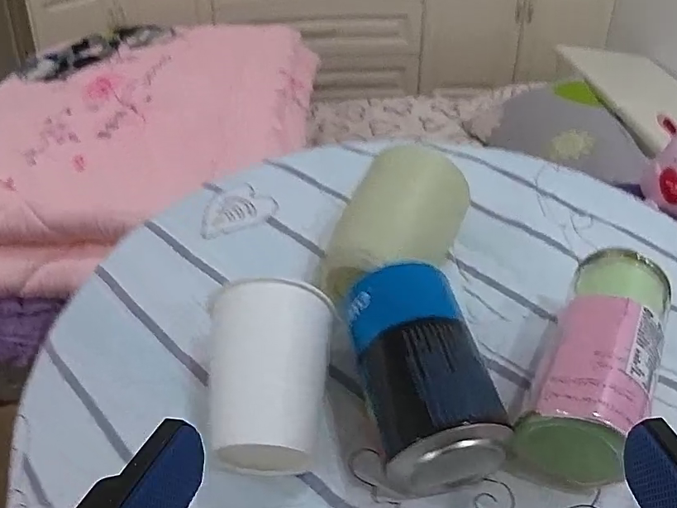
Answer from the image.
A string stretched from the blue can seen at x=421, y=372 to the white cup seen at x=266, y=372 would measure 72 mm.
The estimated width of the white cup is 59 mm.
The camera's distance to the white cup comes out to 228 mm.
